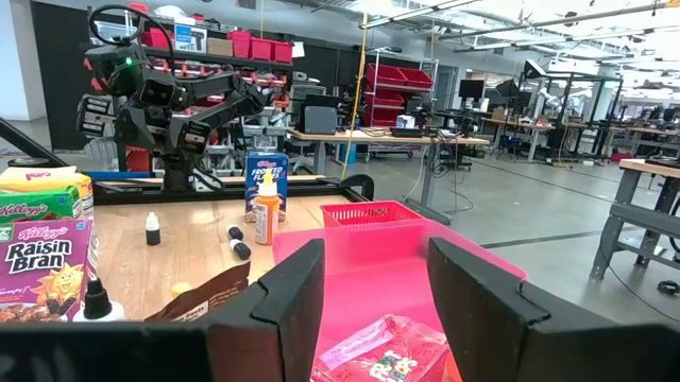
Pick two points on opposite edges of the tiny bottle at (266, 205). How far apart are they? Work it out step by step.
Actual size ≈ 11.6 cm
Edge pixels: (266, 171), (266, 244)
Size in the image = 244 − 171 = 73 px
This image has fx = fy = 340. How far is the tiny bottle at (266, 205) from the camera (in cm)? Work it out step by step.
Depth = focal length × actual size / size in the image = 340 × 11.6 / 73 = 54.0 cm
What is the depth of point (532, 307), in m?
0.062
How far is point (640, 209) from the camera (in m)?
2.113
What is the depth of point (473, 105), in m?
5.139
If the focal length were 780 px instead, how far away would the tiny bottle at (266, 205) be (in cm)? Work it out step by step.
Depth = focal length × actual size / size in the image = 780 × 11.6 / 73 = 123.9 cm
